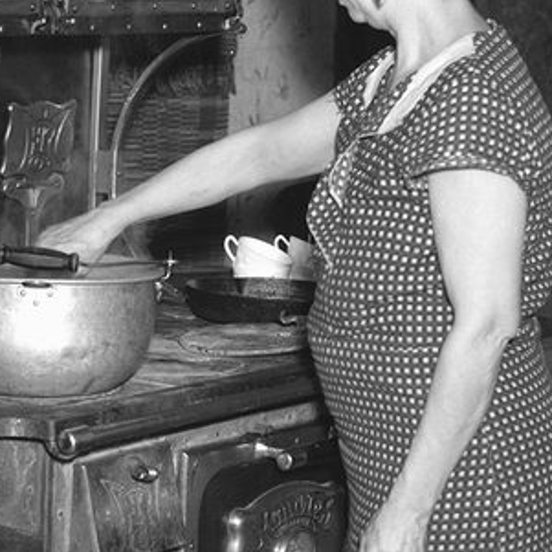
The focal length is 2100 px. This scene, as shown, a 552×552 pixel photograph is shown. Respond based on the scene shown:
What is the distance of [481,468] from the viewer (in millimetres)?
2750

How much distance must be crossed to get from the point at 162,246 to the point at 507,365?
5.42 feet

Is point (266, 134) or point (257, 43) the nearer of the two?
point (266, 134)

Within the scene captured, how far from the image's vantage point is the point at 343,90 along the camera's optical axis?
3054mm

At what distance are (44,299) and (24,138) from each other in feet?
3.08

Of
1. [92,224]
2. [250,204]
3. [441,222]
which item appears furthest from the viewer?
[250,204]

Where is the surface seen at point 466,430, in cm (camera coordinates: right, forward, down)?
(24, 264, 19)

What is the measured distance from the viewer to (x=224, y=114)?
458 centimetres

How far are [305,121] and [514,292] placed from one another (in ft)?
1.98

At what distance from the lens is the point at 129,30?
3.45 m

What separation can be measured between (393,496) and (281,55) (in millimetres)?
2245

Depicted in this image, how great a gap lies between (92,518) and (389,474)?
424 millimetres

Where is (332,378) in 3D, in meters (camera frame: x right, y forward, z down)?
(0.08, 2.85, 0.14)

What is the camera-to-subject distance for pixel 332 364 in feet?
9.29

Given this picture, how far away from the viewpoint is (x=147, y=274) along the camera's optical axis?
3.00 m

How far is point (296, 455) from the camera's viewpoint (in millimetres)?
3267

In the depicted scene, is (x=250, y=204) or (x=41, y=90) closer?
(x=41, y=90)

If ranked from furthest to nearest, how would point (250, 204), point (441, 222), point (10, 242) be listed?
point (250, 204)
point (10, 242)
point (441, 222)

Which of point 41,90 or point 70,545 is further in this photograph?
point 41,90

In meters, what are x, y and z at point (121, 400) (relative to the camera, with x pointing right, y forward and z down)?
(-0.22, 2.96, 0.18)

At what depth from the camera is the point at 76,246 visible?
10.2 ft

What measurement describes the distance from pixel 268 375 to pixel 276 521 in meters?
0.23

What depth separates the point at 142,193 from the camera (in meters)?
3.20
